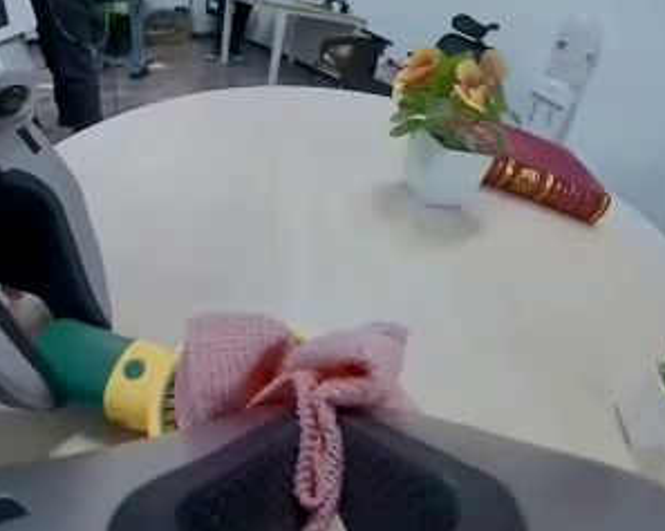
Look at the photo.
* **the surface at (372, 471) → the surface at (404, 140) length (millimeters):** 460
* **the surface at (607, 119) range from camera (millimeters):** 1823
* **3D distance between the surface at (607, 119) and the surface at (289, 267) (millimeters):** 2668
* **depth of the surface at (54, 66) (millimeters):** 1114
* **the surface at (589, 135) camera range (millimeters):** 1942
* **depth of the surface at (289, 267) (millimeters):** 236
* **measured depth of the surface at (372, 471) (millimeters):** 83
* **camera-to-surface at (404, 140) distance (millimeters):** 466
